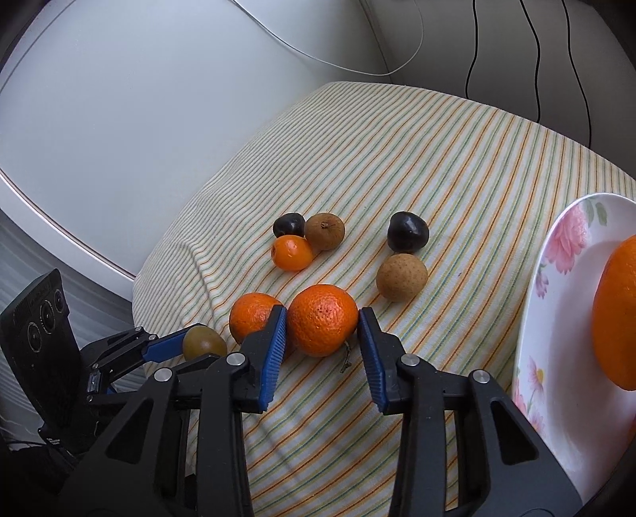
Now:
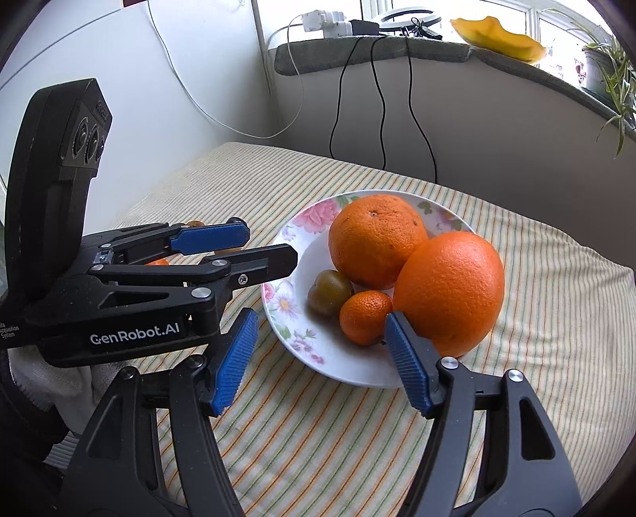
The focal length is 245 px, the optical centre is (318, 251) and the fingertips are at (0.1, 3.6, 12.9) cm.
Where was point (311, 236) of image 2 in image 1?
[562, 278]
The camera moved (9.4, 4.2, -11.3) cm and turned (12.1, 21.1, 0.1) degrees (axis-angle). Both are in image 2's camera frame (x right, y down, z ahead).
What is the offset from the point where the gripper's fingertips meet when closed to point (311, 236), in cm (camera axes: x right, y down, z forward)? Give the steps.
Match in image 1: (562, 278)
Lens distortion: too large to triangulate
Estimated depth ≈ 21.6 cm
Right of the camera = (x - centre x) * depth / focal length = (311 - 318) * 21.6 / 245 = -0.6 cm
Down from the camera = (y - centre y) * depth / focal length = (236 - 251) * 21.6 / 245 = -1.3 cm
Offset = (right, down, depth) - fingertips = (-0.6, -1.3, 21.6) - (0.1, 3.6, 12.9) = (-0.7, -4.9, 8.7) cm
Would closing now pinch that exact spot? no
